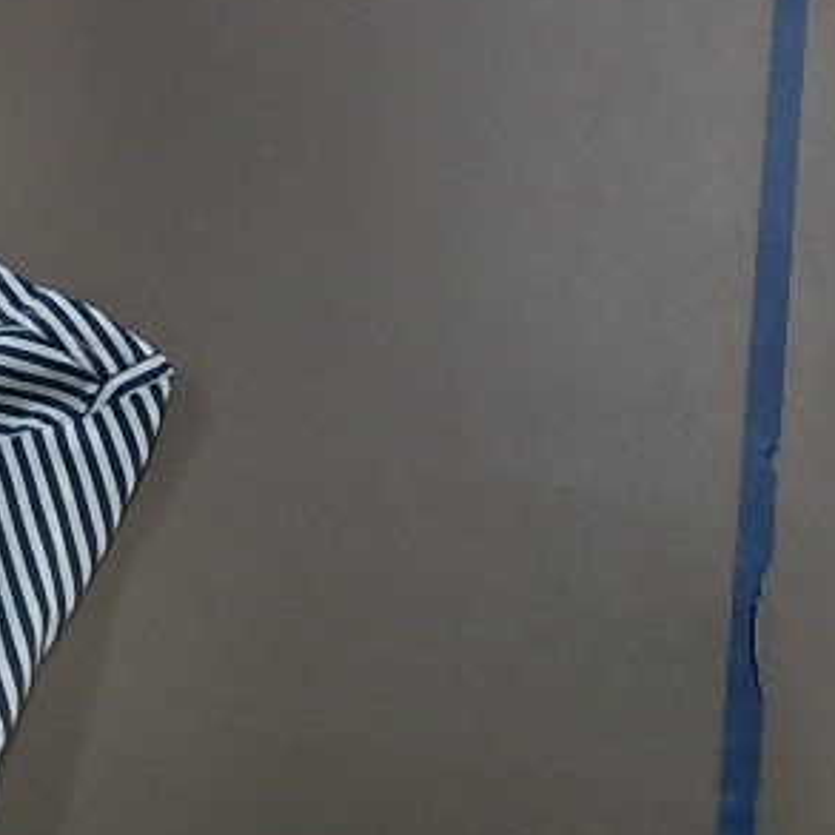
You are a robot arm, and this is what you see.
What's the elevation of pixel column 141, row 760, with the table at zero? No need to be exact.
0 mm
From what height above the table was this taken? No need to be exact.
364 mm
